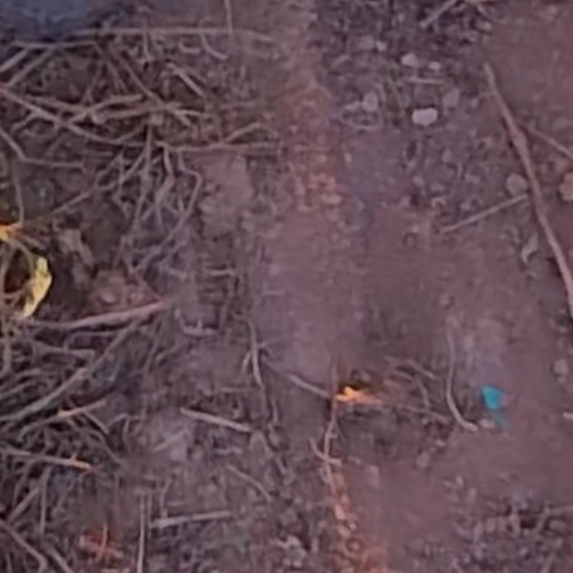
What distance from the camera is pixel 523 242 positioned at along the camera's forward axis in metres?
0.656

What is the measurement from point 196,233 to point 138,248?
0.034 metres

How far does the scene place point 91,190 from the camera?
65.2 cm

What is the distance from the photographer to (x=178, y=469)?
2.009 feet

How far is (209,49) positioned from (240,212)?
0.334 feet

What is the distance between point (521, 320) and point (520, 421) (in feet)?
0.183

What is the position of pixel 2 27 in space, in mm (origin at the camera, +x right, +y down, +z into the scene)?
(-167, -153, 665)

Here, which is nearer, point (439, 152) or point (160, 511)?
point (160, 511)

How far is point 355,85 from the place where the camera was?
0.667 meters

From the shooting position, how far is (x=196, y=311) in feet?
2.093

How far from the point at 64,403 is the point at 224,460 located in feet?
0.302

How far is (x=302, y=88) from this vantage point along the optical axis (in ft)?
2.182

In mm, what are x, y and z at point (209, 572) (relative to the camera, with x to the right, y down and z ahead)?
(-40, 150, 594)

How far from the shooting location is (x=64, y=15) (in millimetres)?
640

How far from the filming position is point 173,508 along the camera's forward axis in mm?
604

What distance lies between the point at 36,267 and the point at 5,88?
0.388 feet

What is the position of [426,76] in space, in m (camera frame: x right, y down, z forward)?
(0.079, -0.119, 0.670)

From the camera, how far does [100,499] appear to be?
1.962 feet

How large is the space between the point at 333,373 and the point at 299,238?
0.079m
